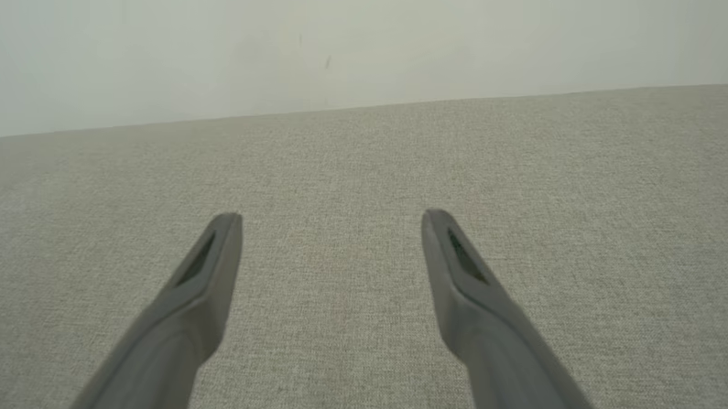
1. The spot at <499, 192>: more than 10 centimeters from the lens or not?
Yes.
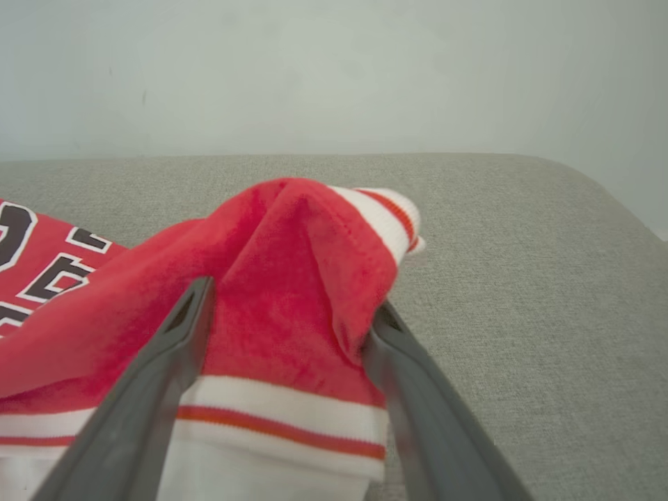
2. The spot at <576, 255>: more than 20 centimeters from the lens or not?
Yes.
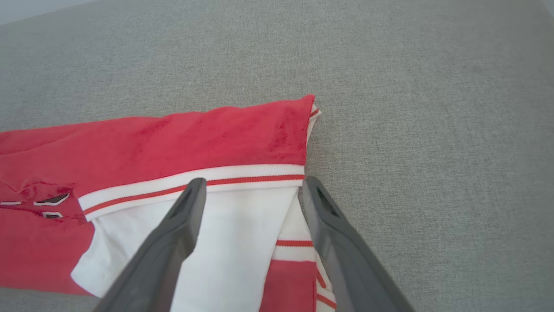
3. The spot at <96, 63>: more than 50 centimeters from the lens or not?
No.
